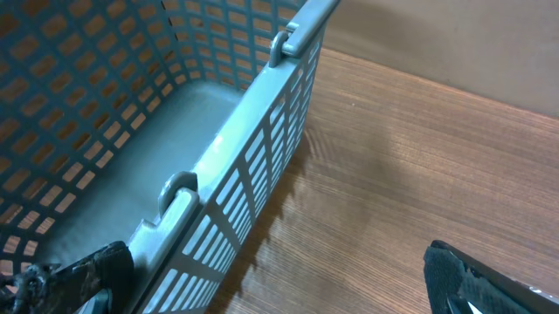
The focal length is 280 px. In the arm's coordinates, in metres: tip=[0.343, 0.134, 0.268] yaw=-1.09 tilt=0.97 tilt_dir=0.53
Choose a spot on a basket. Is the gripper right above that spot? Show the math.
Basket: pixel (111, 167)
Where the gripper would land: (294, 299)
Gap right in the image: about -0.267 m
Gap up in the image: about 0.171 m
Image right, in the arm's axes = (cos(yaw), sin(yaw)) = (cos(-1.09), sin(-1.09)) = (0.462, -0.887)
Image up, in the arm's axes = (-sin(yaw), cos(yaw)) = (0.887, 0.462)
Move = gap right * image right + gap up * image up = -0.267 * (0.462, -0.887) + 0.171 * (0.887, 0.462) = (0.028, 0.316) m
Target = tip + move = (0.343, 0.134) + (0.028, 0.316) = (0.371, 0.450) m
Distance to move = sqrt(0.028^2 + 0.316^2) = 0.317 m
Lined up (within 0.02 m)? 0.317 >= 0.02, so no
